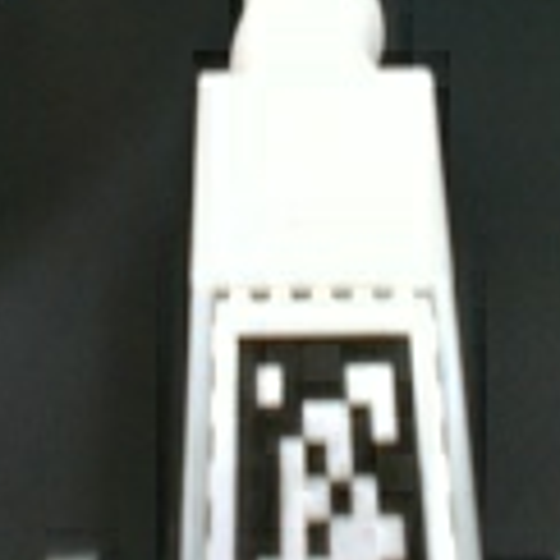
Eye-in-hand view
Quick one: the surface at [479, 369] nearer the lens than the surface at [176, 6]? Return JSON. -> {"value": true}
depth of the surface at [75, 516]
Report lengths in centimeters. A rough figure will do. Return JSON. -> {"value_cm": 11}
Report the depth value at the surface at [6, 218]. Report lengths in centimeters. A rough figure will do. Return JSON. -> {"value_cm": 13}
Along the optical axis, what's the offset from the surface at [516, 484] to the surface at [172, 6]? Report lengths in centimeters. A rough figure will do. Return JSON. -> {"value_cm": 3}
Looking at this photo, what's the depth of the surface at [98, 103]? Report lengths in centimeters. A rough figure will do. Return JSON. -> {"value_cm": 13}
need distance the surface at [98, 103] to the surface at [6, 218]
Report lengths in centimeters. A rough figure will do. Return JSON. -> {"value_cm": 2}
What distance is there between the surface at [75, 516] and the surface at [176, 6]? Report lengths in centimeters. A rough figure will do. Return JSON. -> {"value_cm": 6}
